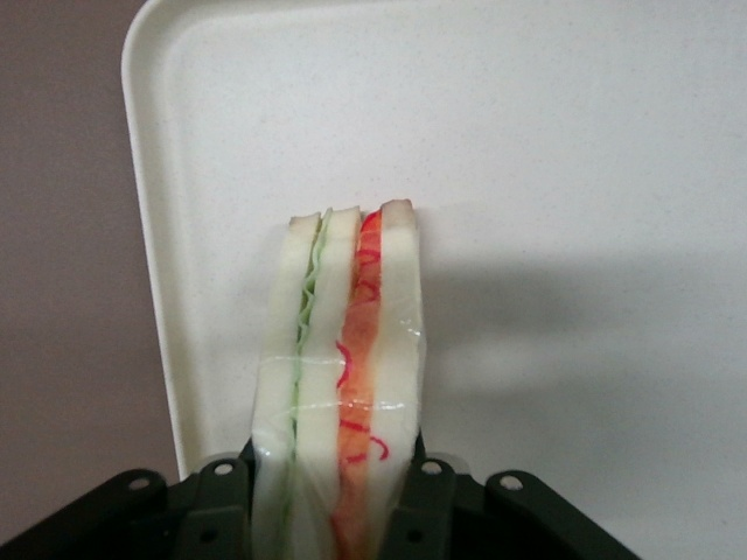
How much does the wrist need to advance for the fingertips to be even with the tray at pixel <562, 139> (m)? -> 0.027
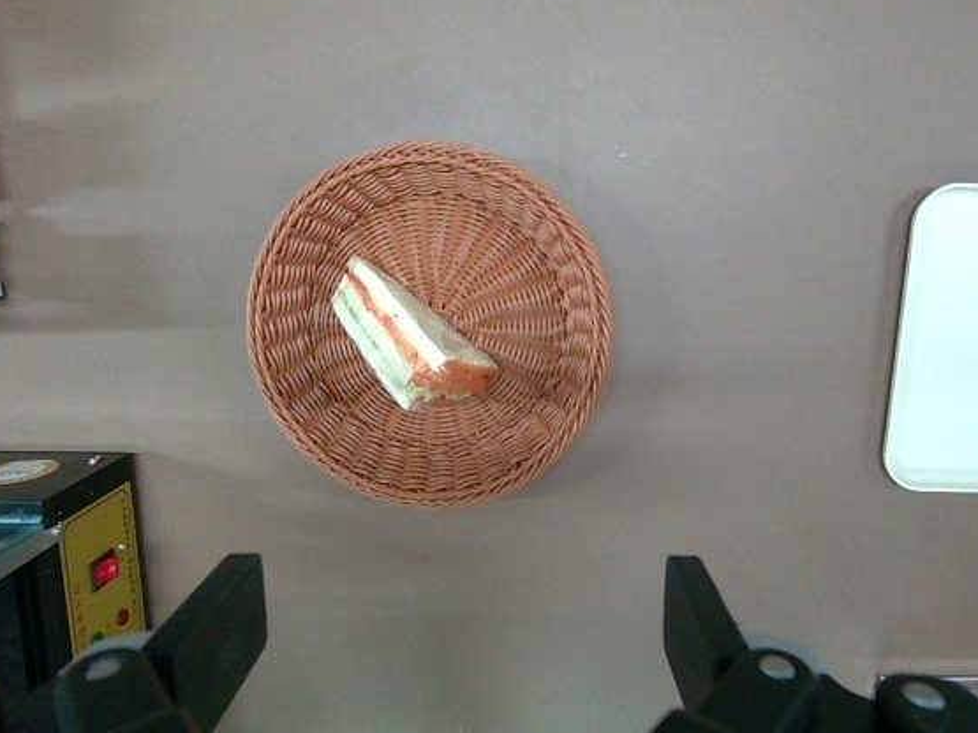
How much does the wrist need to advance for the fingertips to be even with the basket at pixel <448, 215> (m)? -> 0.428
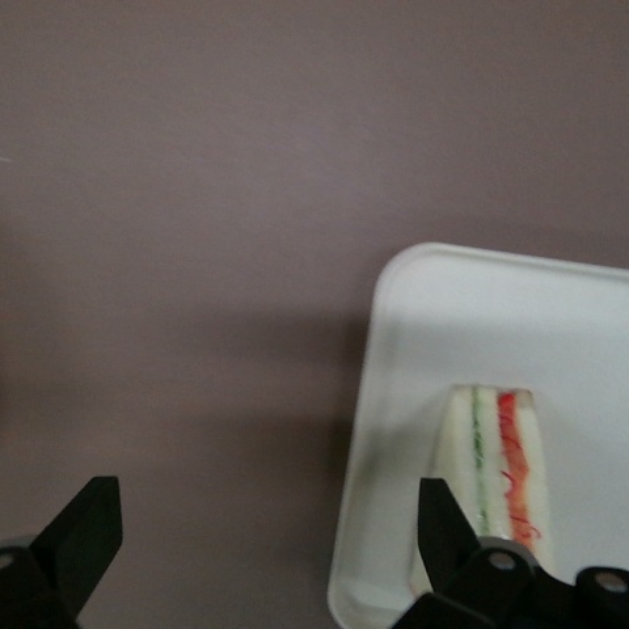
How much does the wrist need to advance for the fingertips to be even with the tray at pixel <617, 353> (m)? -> 0.150
